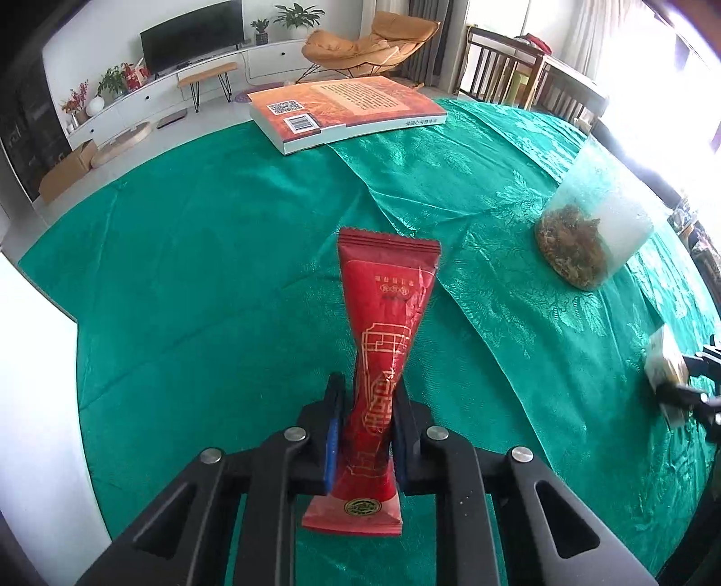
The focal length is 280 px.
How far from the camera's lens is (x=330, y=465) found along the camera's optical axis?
7.0cm

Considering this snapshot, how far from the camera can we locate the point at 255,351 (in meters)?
0.129

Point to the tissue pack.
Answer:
[666,374]

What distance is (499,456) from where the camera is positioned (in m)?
0.072

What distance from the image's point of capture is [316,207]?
0.178 m

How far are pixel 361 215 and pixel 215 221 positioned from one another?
0.103 meters

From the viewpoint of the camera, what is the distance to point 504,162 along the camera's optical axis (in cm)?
23.9

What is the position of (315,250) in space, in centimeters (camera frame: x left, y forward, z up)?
(2.9, 16.0, 3.5)

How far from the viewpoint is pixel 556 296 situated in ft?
0.523

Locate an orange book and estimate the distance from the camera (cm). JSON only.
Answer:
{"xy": [342, 107], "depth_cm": 22.3}

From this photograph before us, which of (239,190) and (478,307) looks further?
(239,190)

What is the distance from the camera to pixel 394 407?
0.304 feet

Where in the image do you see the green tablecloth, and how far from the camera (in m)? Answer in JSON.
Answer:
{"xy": [203, 270], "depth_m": 0.149}

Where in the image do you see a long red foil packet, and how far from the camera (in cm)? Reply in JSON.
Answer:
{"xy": [383, 342], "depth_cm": 9.7}

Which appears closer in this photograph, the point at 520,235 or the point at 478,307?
the point at 478,307

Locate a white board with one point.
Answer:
(35, 383)

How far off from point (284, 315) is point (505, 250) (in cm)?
15.0

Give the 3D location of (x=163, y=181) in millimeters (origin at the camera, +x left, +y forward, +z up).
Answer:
(192, 192, 122)

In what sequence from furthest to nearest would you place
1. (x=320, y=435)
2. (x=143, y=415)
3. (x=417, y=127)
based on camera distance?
1. (x=417, y=127)
2. (x=143, y=415)
3. (x=320, y=435)

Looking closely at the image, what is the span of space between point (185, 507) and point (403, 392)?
83mm

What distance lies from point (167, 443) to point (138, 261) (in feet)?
0.426

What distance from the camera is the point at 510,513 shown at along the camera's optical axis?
0.171 feet
